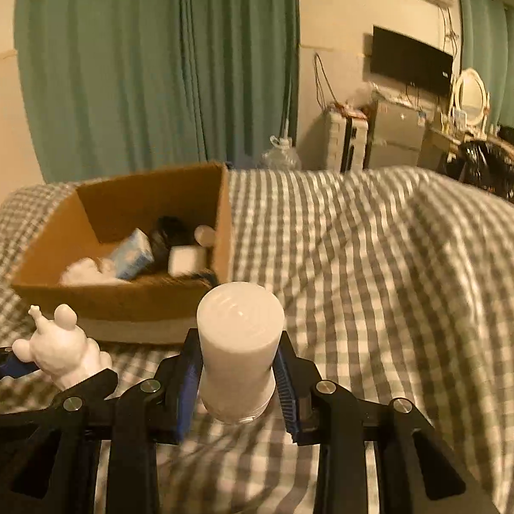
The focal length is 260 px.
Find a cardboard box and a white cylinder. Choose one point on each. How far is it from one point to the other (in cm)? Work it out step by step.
Cardboard box: pixel (154, 309), depth ≈ 20.8 cm
White cylinder: pixel (241, 318), depth ≈ 9.7 cm
Gap across the image ≈ 7.2 cm
Depth gap = 20.8 − 9.7 = 11.1 cm
Straight-line distance = √(gap across the image² + depth gap²) = √(7.2² + 11.1²) = 13.2 cm
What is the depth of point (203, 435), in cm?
18.5
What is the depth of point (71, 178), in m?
0.945
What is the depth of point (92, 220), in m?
0.357
